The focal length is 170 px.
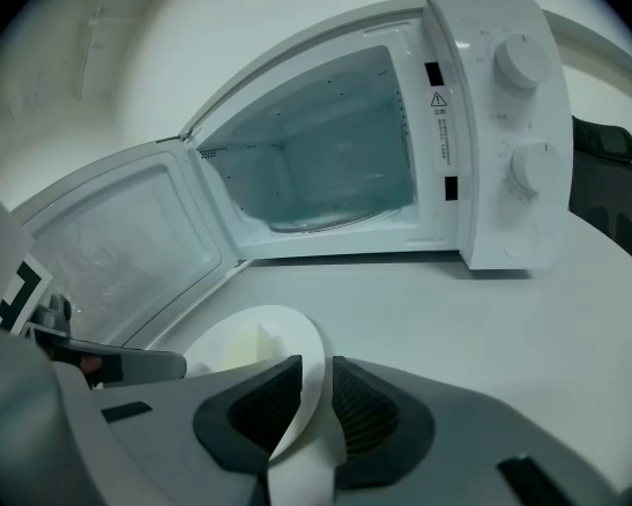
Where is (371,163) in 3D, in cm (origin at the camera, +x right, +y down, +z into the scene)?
(12.8, -21.1, 37.9)

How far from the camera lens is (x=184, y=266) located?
0.229 m

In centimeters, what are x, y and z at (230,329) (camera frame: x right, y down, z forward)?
(-9.2, 8.1, 16.5)

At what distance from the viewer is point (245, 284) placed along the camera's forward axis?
0.264 m

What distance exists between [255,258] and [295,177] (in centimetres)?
28.3

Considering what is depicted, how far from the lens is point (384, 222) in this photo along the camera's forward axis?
0.203 meters

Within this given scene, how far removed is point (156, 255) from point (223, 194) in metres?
0.144

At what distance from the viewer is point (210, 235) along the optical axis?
10.31 inches

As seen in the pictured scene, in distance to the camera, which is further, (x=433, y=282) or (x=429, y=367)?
(x=433, y=282)

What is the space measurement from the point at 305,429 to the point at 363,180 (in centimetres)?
45.4

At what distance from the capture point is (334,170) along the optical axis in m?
0.423

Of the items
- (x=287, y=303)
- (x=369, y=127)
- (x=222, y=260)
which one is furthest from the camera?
(x=369, y=127)

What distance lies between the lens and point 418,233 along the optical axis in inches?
6.66

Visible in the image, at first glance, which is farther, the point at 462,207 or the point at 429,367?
the point at 462,207

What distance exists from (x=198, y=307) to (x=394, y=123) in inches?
20.05

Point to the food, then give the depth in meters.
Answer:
[252, 345], 0.133 meters

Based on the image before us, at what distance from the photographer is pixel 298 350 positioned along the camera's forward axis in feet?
0.428

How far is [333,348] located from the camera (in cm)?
13.0
